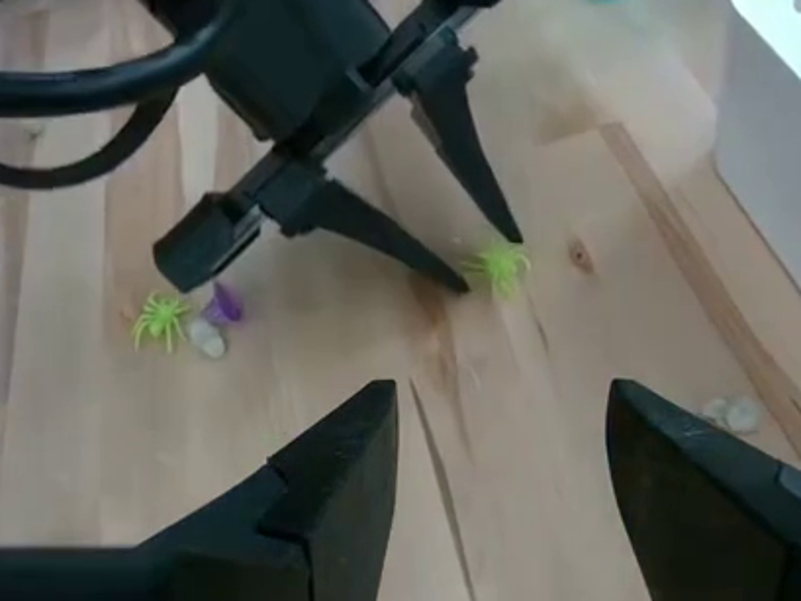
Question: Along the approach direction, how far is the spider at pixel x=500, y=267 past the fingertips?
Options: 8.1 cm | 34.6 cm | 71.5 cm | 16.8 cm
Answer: 16.8 cm

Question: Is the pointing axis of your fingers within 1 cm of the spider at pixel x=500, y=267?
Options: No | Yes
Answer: No

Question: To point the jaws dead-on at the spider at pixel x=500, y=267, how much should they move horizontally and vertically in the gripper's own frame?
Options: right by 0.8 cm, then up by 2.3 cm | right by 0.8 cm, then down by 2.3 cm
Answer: right by 0.8 cm, then down by 2.3 cm

